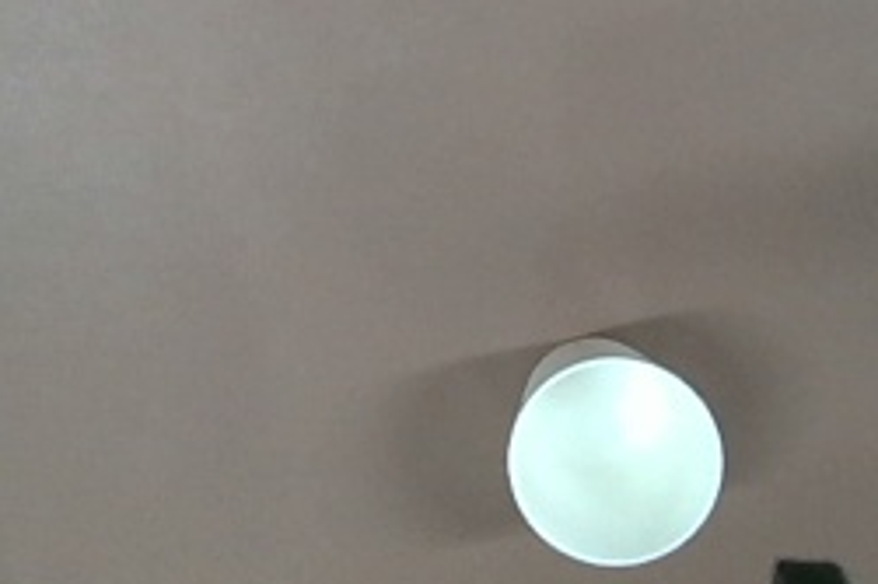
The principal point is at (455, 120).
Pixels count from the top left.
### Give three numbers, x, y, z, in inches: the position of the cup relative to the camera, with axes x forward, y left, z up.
[19.3, -2.4, -4.6]

